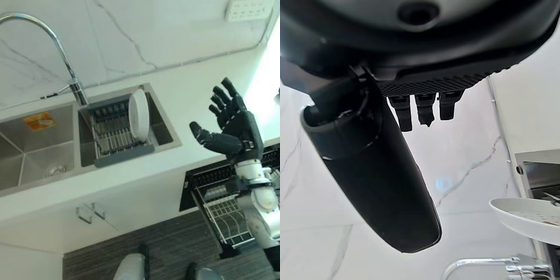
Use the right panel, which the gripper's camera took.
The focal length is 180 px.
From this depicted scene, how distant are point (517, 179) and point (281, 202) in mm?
985

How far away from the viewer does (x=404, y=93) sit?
0.083 meters

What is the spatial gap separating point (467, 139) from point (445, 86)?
552mm

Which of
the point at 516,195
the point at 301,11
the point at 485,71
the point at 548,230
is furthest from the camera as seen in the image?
the point at 516,195

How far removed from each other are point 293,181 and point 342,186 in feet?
2.983

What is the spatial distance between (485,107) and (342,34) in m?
0.614

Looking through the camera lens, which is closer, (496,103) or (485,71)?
(485,71)

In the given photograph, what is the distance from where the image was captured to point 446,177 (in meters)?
0.611

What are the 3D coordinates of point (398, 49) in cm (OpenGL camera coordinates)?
(-0.6, 2.5, -5.0)

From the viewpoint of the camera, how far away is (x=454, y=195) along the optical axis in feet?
1.951

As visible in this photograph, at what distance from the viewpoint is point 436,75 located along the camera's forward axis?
0.202 ft

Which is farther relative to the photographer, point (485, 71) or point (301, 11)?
point (485, 71)

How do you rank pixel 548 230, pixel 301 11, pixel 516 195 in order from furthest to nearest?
pixel 516 195
pixel 548 230
pixel 301 11

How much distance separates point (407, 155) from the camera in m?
0.072

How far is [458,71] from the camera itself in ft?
0.194

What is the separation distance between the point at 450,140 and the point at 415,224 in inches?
21.90

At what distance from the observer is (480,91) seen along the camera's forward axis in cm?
61.7

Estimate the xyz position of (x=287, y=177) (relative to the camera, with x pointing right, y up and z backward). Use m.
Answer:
(-0.622, -0.174, -0.779)

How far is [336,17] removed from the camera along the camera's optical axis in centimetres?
4.2

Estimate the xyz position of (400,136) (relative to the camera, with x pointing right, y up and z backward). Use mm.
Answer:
(-8, 2, -70)

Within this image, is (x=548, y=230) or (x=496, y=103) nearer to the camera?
(x=548, y=230)

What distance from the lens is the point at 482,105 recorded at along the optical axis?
610 millimetres

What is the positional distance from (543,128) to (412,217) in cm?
42.2
